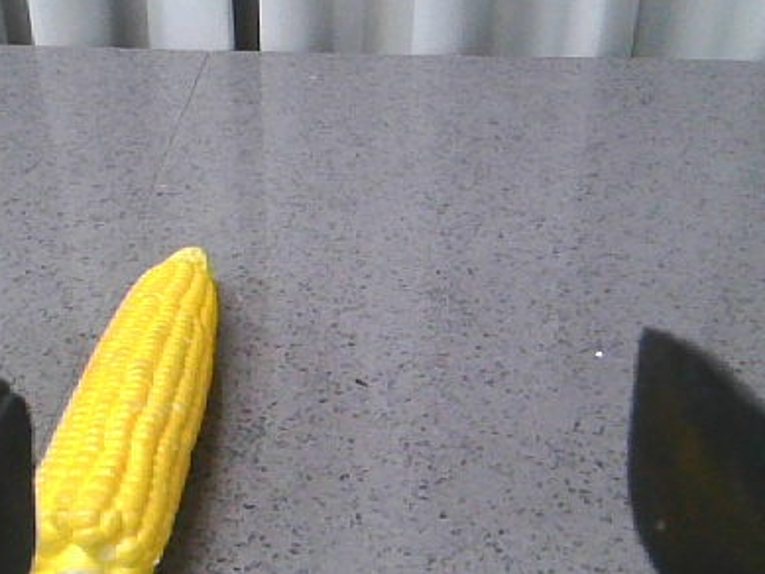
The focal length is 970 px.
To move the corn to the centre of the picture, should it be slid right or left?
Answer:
Right.
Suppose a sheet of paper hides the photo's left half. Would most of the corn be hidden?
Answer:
Yes.
